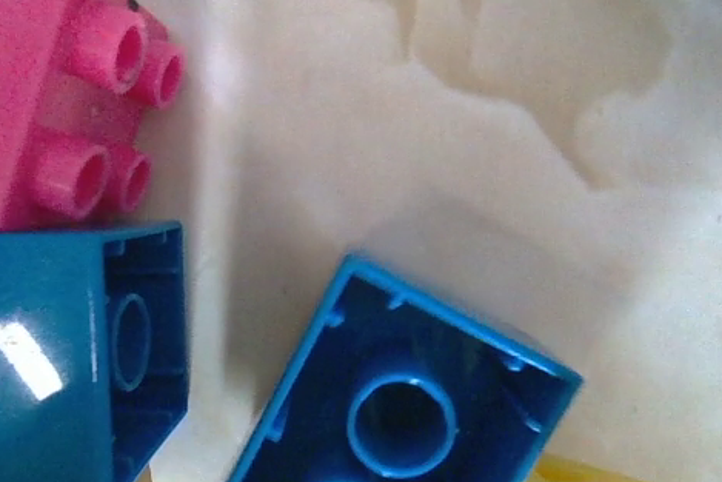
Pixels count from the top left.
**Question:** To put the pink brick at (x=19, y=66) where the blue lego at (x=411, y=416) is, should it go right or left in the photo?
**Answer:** right

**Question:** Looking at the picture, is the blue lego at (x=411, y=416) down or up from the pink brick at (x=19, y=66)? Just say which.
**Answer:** down

